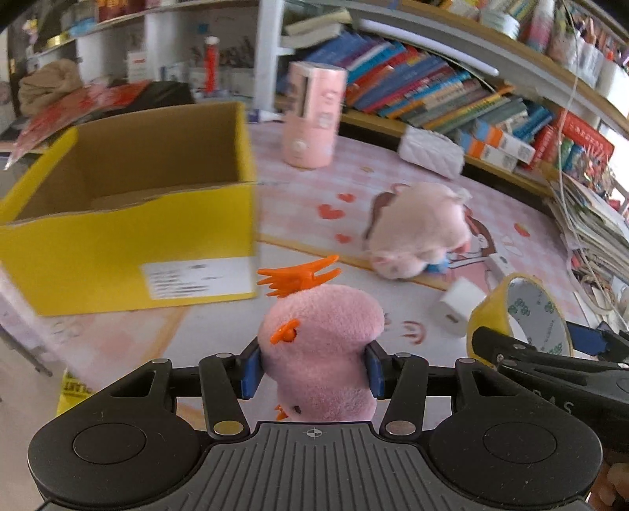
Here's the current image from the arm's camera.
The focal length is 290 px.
Comparing the spot at (524,372) and the yellow box near (130,244), the smaller distance from the camera belongs to the spot at (524,372).
Measured from the camera, the spot at (245,98) sits behind the spot at (487,374) by 60.9 cm.
In this photo, of the spot at (289,227) and the spot at (510,151), the more distant one is the spot at (510,151).
Seen from the camera, the spot at (507,146) lies at a depth of 49.8 cm.
